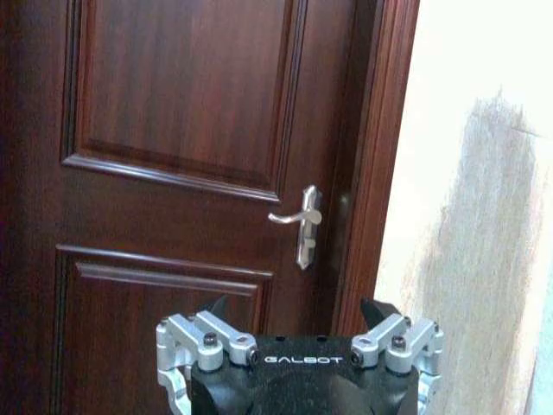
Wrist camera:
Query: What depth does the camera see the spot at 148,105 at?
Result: roughly 55.1 centimetres
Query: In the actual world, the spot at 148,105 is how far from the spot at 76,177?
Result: roughly 17.2 centimetres
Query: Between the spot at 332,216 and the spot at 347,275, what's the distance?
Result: roughly 10.7 centimetres
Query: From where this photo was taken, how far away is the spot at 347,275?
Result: roughly 56.2 centimetres
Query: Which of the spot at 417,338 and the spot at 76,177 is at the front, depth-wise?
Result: the spot at 417,338
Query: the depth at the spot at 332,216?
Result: roughly 62.2 centimetres
